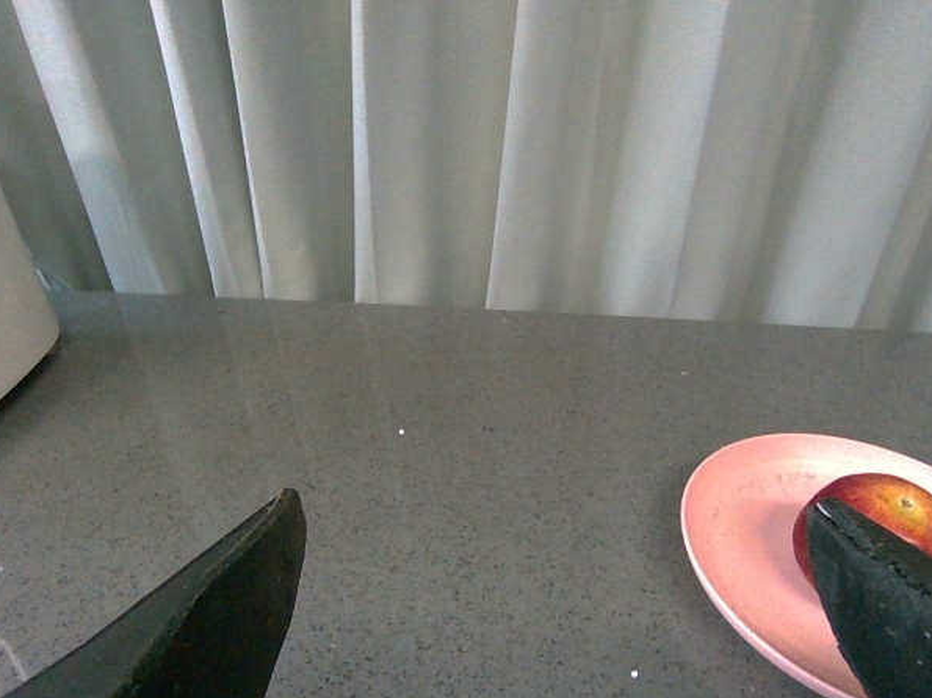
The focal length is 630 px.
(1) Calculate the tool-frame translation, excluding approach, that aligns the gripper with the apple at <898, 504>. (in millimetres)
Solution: You'd move 217 mm right and 160 mm down.
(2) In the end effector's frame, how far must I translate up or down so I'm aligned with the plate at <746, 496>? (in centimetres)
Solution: It's 22.6 cm down in the gripper's frame.
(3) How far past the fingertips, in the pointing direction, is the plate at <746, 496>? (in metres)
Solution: I'd say 0.272 m.
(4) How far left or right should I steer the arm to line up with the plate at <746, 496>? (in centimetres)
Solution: It's 17.6 cm right.
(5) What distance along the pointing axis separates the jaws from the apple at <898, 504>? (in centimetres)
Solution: The apple at <898, 504>: 18.6 cm.
